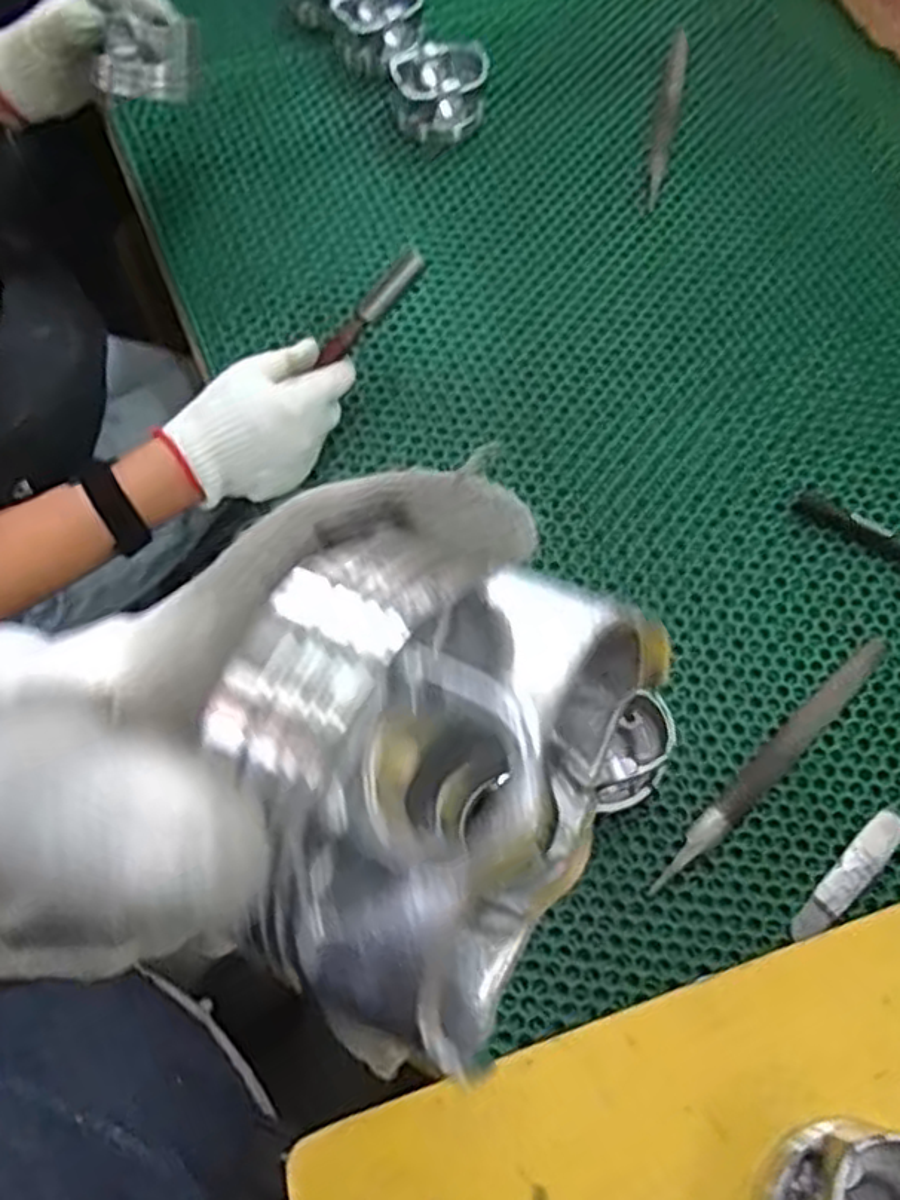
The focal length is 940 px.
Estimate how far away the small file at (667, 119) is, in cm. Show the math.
Opposite edges: (684, 30), (646, 204)
Physical size ≈ 16.3 cm
Size in pixels = √((684 − 646)² + (204 − 30)²) = 178 px
Distance from the camera = focal length × physical size ÷ size in pixels = 940 × 16.3 ÷ 178 = 86.1 cm
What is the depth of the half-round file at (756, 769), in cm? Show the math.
Opposite edges: (885, 642), (650, 894)
Physical size ≈ 22.8 cm
Size in pixels = √((885 − 650)² + (894 − 642)²) = 345 px
Distance from the camera = focal length × physical size ÷ size in pixels = 940 × 22.8 ÷ 345 = 62.1 cm
